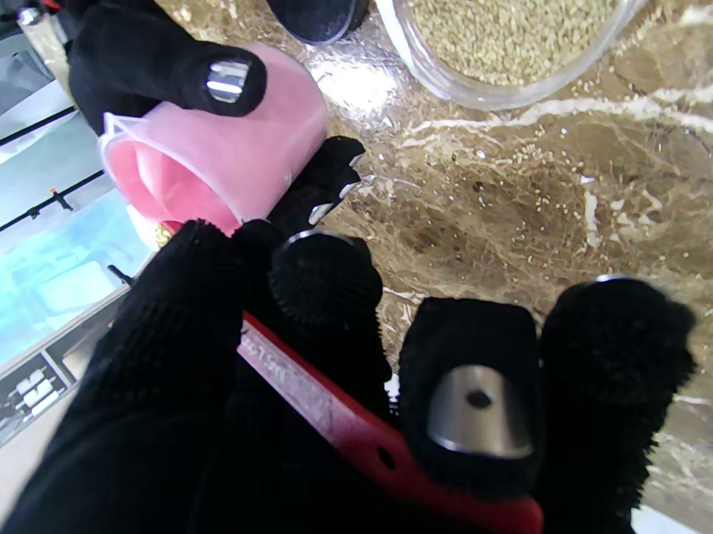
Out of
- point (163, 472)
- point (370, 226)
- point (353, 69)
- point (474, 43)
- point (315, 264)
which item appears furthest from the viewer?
point (370, 226)

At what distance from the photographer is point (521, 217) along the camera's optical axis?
27.8 cm

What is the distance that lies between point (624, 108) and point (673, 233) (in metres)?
0.08

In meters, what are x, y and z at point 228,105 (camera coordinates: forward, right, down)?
(0.112, -0.036, -0.045)

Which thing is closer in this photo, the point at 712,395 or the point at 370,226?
the point at 712,395

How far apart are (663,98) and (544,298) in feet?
0.52

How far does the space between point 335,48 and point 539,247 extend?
0.20 metres

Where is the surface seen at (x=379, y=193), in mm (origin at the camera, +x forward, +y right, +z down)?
(344, 19, -61)

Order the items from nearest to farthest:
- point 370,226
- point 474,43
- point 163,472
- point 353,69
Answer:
1. point 163,472
2. point 474,43
3. point 353,69
4. point 370,226

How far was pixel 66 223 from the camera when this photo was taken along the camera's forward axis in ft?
9.01

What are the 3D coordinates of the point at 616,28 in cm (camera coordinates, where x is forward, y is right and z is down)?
(18.6, 11.5, -10.6)

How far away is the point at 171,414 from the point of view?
0.191 feet

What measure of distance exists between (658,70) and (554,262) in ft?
0.43

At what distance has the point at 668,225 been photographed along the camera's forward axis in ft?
0.75

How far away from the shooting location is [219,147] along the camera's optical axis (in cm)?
11.8

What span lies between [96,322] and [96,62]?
94.7 centimetres

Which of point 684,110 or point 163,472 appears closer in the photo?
point 163,472

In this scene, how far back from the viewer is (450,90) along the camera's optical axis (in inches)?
9.82

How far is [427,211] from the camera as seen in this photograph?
0.32m

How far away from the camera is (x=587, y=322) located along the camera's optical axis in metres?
0.07

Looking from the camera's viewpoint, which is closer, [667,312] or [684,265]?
[667,312]

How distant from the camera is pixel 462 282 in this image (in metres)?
0.36

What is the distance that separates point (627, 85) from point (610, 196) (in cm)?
6.2
